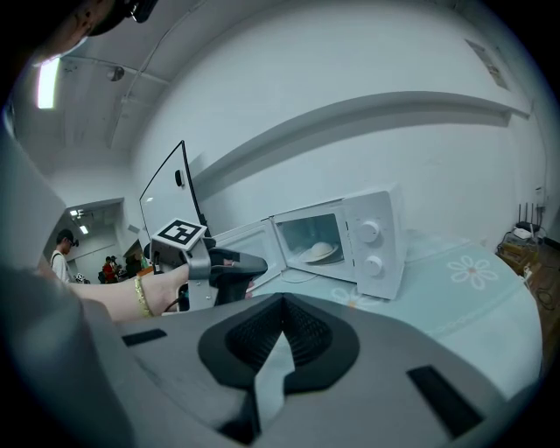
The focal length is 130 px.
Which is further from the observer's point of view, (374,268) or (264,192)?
(264,192)

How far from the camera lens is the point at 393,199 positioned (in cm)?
20.8

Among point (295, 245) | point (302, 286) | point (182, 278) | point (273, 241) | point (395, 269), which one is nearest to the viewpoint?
point (182, 278)

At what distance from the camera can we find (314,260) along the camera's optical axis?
1.537ft

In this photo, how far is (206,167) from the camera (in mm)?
872

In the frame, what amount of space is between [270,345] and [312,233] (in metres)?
0.64

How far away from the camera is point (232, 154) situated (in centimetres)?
82.4

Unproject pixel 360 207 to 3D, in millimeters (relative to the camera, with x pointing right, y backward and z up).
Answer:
(156, -237, 33)

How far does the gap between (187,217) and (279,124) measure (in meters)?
0.86

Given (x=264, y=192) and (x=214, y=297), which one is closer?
(x=214, y=297)

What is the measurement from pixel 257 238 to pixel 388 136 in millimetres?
944

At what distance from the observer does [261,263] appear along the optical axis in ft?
0.76

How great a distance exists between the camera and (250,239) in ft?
1.65

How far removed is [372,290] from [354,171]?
685mm

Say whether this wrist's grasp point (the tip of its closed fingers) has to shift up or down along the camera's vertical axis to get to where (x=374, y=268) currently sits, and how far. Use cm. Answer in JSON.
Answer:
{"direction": "down", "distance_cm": 3.7}

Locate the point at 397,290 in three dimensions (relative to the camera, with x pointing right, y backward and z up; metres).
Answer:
(0.296, -0.252, -0.170)

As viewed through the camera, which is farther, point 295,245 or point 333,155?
point 333,155

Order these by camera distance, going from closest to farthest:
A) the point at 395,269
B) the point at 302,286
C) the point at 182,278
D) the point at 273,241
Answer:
the point at 182,278
the point at 395,269
the point at 302,286
the point at 273,241

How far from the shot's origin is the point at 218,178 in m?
1.03

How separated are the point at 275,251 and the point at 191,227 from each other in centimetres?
39.2

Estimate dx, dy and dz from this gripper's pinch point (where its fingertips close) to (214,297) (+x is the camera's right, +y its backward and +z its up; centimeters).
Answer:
(-8.0, -4.3, -4.2)

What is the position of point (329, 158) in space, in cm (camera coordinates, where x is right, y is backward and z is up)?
(29.2, -73.6, 40.3)

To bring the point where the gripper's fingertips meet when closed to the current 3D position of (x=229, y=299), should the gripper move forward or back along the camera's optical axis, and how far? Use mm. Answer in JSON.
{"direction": "forward", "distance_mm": 86}

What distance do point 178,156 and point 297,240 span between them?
102.3 centimetres

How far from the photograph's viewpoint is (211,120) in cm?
78.3

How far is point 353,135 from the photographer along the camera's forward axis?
652 millimetres

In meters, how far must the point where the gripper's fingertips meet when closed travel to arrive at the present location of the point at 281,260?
0.46
